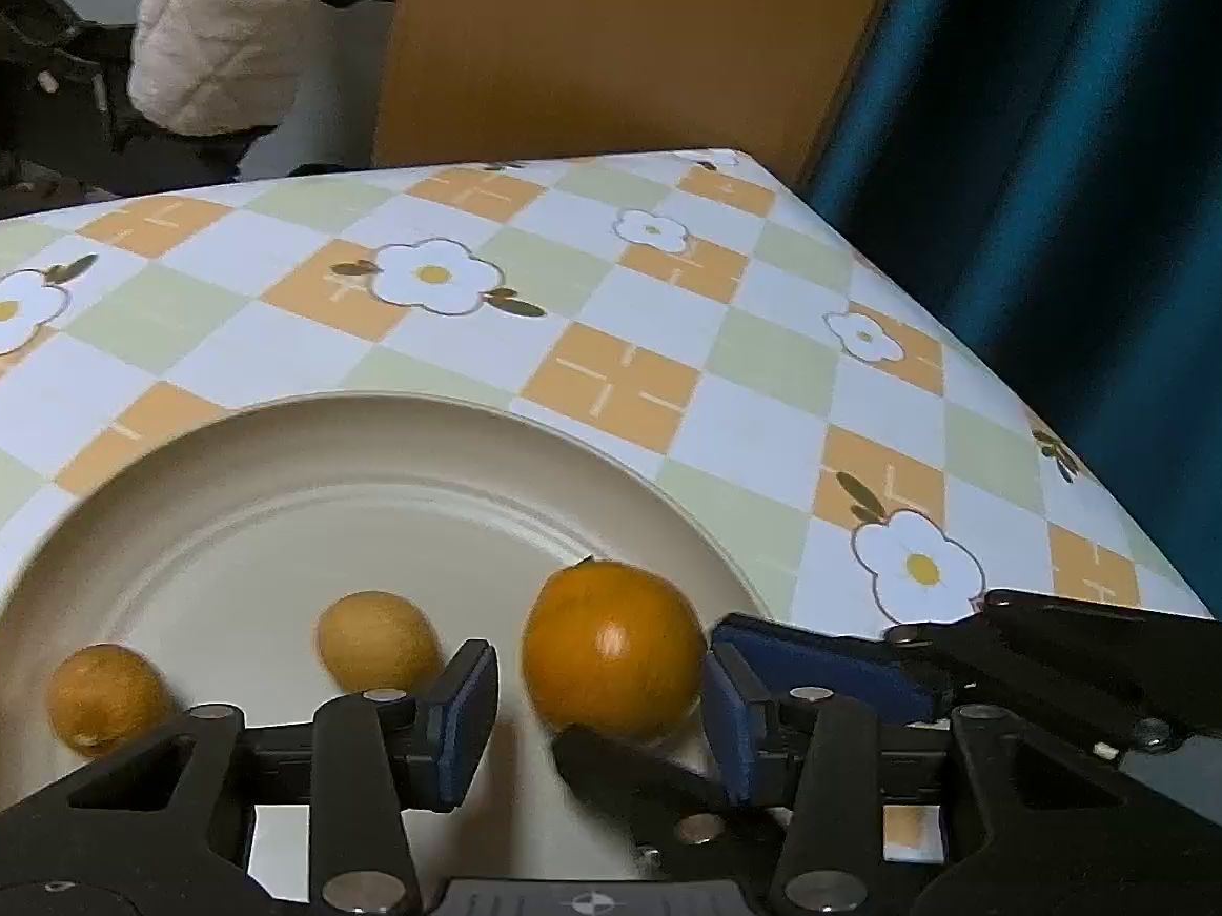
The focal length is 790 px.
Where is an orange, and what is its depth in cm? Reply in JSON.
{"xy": [613, 651], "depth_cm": 15.8}
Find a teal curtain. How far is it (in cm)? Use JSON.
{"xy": [1192, 130], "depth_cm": 33.3}
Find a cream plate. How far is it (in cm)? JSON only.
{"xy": [360, 487], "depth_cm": 21.8}
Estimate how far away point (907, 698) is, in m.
0.151
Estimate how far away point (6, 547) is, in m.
0.181
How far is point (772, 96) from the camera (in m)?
0.498
